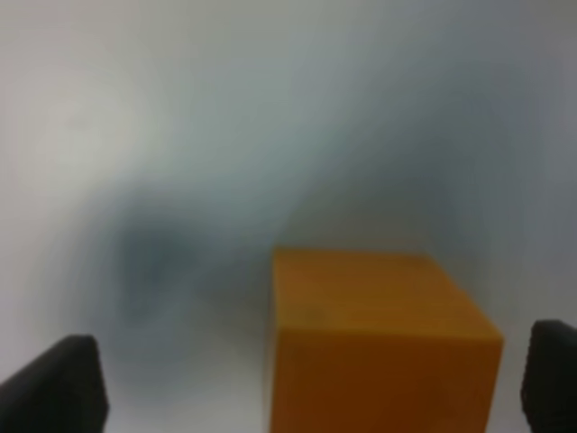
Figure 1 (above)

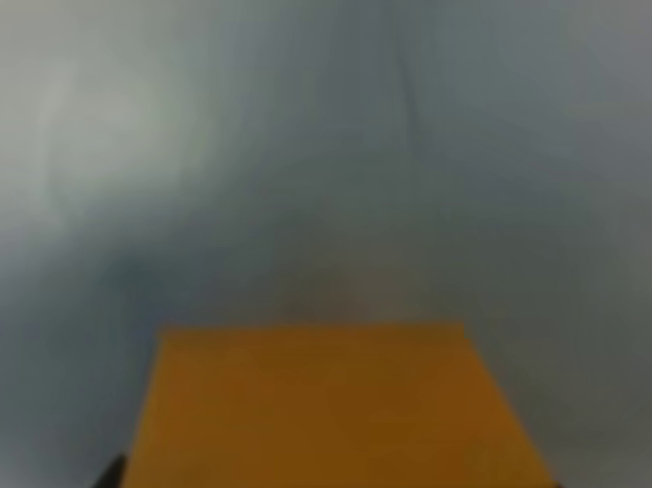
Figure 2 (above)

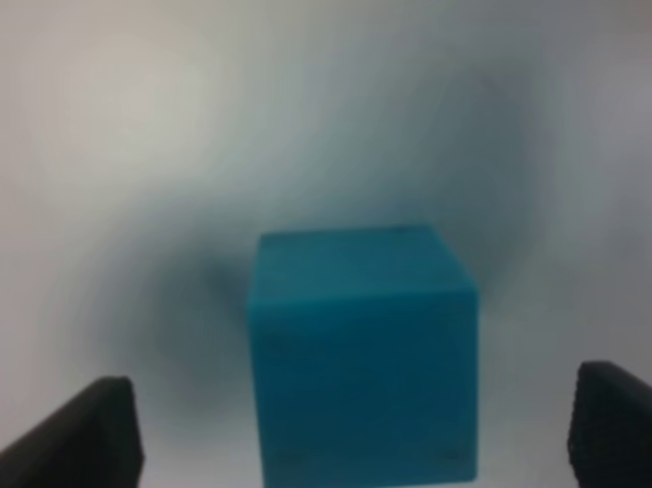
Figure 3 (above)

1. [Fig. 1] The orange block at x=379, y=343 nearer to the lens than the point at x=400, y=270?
yes
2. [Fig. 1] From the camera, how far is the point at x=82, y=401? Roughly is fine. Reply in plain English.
Somewhere near 11 cm.
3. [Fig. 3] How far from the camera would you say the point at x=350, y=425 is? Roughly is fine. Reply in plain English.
The camera is 11 cm from the point at x=350, y=425.
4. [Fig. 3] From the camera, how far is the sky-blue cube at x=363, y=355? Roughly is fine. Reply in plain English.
The camera is 11 cm from the sky-blue cube at x=363, y=355.
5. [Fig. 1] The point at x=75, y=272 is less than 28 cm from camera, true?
yes
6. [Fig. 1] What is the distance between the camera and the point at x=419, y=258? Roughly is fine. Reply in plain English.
That's 13 cm.
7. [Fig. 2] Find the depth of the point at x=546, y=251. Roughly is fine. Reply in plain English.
It's 13 cm away.
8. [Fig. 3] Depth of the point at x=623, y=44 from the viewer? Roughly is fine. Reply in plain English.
13 cm from the camera.
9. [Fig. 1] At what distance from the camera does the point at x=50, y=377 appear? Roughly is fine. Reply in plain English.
Somewhere near 10 cm.
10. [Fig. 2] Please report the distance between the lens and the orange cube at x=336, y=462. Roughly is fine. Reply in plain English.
Close to 9 cm.
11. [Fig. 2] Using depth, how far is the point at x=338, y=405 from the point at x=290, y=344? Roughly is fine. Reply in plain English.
Close to 2 cm.
